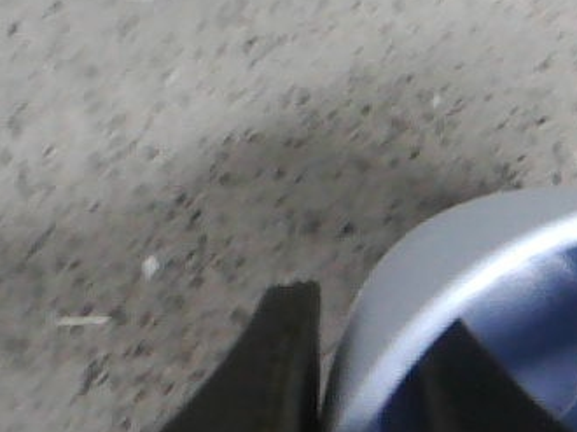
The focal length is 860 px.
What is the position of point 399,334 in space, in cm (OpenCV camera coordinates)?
(1.2, 1.3, 9.3)

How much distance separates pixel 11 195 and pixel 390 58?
0.093 metres

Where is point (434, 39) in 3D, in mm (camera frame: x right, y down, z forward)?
(36, -44, 209)

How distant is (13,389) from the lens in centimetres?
18.9

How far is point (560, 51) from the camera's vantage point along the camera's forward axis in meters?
0.214

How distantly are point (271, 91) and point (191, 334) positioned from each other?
2.31 inches

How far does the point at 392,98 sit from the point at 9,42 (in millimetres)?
89

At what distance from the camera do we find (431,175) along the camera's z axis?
0.675ft

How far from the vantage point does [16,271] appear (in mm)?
192

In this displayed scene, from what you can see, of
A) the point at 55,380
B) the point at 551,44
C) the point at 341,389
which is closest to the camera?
the point at 341,389

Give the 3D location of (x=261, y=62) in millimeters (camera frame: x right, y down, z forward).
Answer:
(-7, -37, 203)

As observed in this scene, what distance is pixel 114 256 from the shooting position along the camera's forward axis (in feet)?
0.638

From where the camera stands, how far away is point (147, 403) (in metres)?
0.192

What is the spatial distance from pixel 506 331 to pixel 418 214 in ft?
0.123

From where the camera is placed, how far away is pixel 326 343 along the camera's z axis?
198 mm

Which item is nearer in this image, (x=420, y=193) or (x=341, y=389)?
(x=341, y=389)

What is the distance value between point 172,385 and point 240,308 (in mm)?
22

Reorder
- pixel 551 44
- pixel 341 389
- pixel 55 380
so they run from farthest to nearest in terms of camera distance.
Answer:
pixel 551 44 > pixel 55 380 > pixel 341 389

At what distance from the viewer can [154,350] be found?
0.636 ft

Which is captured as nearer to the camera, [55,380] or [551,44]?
[55,380]

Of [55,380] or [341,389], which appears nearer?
[341,389]

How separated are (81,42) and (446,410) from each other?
0.462 ft

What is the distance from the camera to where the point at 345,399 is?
96 millimetres
